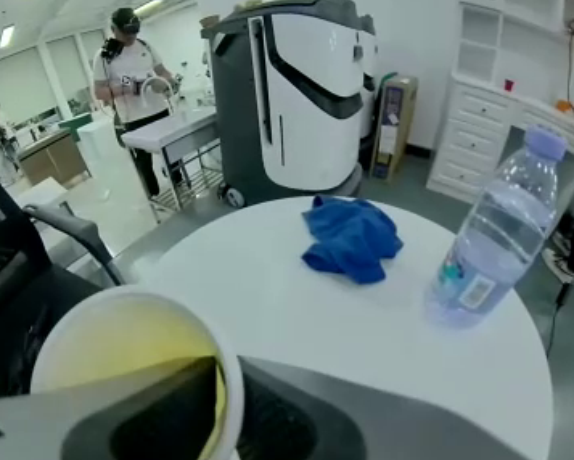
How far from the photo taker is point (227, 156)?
1.275 m

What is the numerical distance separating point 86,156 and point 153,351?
14.250ft

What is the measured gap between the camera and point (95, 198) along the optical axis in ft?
6.730

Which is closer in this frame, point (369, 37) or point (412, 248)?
point (412, 248)

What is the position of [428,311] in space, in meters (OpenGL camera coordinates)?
(0.152, -0.082, -0.243)

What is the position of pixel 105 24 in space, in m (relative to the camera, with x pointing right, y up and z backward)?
(-3.763, 4.848, -3.494)

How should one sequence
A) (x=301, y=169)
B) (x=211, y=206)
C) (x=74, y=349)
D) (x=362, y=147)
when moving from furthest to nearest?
(x=362, y=147) > (x=211, y=206) > (x=301, y=169) > (x=74, y=349)

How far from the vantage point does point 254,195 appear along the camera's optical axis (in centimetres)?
132.6

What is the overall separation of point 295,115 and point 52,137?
9.593ft

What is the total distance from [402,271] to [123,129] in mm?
1858

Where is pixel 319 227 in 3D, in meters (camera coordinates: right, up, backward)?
(0.042, 0.003, -0.324)

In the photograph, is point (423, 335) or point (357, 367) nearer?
point (357, 367)

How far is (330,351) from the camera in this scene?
211 millimetres

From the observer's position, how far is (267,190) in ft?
4.140

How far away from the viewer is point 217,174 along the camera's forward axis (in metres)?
1.978

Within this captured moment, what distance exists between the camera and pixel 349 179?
130.1 centimetres

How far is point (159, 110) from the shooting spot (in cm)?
148.4

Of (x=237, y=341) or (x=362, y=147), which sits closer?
(x=237, y=341)

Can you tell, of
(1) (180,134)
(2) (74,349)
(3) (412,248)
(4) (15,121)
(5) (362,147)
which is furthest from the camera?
(4) (15,121)

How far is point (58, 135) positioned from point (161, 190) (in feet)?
5.577

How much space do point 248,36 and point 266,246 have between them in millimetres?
977

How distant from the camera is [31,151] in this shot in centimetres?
169.3

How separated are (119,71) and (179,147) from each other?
0.693m
